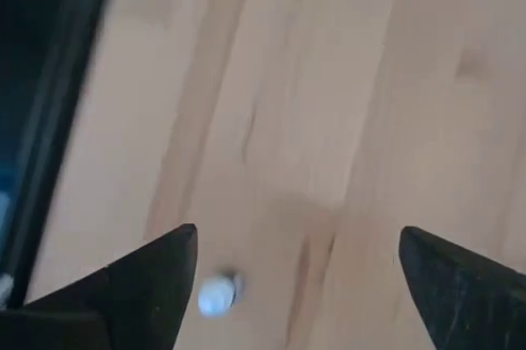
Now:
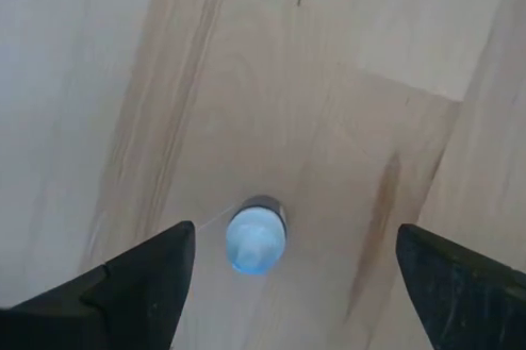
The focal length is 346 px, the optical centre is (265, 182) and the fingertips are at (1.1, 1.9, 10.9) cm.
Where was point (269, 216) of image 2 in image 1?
[225, 280]
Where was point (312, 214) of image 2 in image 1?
[258, 277]
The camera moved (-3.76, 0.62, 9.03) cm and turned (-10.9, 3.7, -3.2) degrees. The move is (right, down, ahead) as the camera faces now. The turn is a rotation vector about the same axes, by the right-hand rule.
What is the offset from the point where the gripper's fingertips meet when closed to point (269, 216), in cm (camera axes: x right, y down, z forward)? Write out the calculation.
Same point in image 1: (225, 280)
Lens distortion: small
With the camera's turn undone = (225, 280) rotated by (10.9, -3.7, 3.2) degrees = (200, 209)
Parallax in x = 200 - 269 = -69 px
Pixels from centre = 200 - 265 = -65 px
Depth = (focal length * move right - pixels from centre * move ahead) / parallax = (346 * (-3.76) - (-65) * 9.03) / (-69) = (-1300.96 - (-586.95)) / (-69) = -714.01 / (-69) = 10.3 cm
Right of the camera = (x - centre x) * depth / focal length = (269 - 265) * 10.3 / 346 = 0.1 cm
Down from the camera = (y - centre y) * depth / focal length = (216 - 182) * 10.3 / 346 = 1.0 cm
Offset = (right, down, depth) - fingertips = (0.1, 1.0, 10.3) - (1.1, 1.9, 10.9) = (-1.0, -0.9, -0.6) cm
If I closed now, would that point be between the fingertips? yes
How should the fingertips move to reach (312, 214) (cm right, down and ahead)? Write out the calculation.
Same point in image 1: (258, 277)
Lens distortion: small
With the camera's turn undone = (258, 277) rotated by (10.9, -3.7, 3.2) degrees = (233, 208)
Parallax in x = 233 - 312 = -79 px
Pixels from centre = 233 - 265 = -32 px
Depth = (focal length * move right - pixels from centre * move ahead) / parallax = (346 * (-3.76) - (-32) * 9.03) / (-79) = (-1300.96 - (-288.96)) / (-79) = -1012 / (-79) = 12.8 cm
Right of the camera = (x - centre x) * depth / focal length = (312 - 265) * 12.8 / 346 = 1.7 cm
Down from the camera = (y - centre y) * depth / focal length = (214 - 182) * 12.8 / 346 = 1.2 cm
Offset = (right, down, depth) - fingertips = (1.7, 1.2, 12.8) - (1.1, 1.9, 10.9) = (0.6, -0.7, 1.9) cm
If I closed now, would that point be between the fingertips? no
